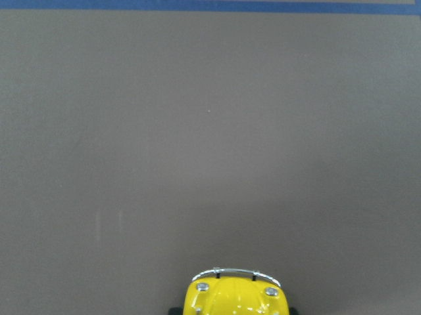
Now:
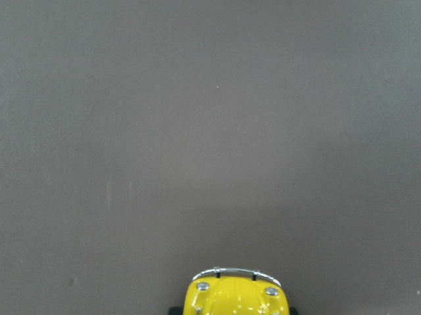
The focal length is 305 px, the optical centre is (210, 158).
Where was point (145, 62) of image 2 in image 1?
[137, 82]
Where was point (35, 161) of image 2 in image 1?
[24, 189]
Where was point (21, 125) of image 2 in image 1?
[9, 151]
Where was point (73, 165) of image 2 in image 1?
[63, 192]
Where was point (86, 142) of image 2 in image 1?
[76, 167]
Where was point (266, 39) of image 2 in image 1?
[260, 56]
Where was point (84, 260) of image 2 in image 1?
[75, 292]
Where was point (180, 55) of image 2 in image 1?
[172, 74]
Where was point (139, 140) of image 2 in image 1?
[131, 165]
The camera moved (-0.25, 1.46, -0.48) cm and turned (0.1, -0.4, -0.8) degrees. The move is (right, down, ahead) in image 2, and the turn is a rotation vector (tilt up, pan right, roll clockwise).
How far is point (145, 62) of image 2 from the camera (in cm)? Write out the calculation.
Same point in image 1: (137, 82)
Lens distortion: small
With the camera's turn undone = (137, 82) rotated by (-0.1, 0.4, 0.8) degrees = (140, 82)
Disparity in y = 82 - 62 = 20 px
Pixels from centre = 82 - 158 = -76 px
Depth = (focal length · move down - pixels from centre · move ahead) / disparity = (305 · 1.46 - (-76) · (-0.48)) / 20 = (445.3 - 36.48) / 20 = 408.82 / 20 = 20.4 cm
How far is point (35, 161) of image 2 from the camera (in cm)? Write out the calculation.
Same point in image 1: (24, 189)
Lens distortion: small
With the camera's turn undone = (24, 189) rotated by (-0.1, 0.4, 0.8) degrees = (26, 187)
Disparity in y = 187 - 161 = 26 px
Pixels from centre = 187 - 158 = 29 px
Depth = (focal length · move down - pixels from centre · move ahead) / disparity = (305 · 1.46 - 29 · (-0.48)) / 26 = (445.3 - (-13.92)) / 26 = 459.22 / 26 = 17.7 cm
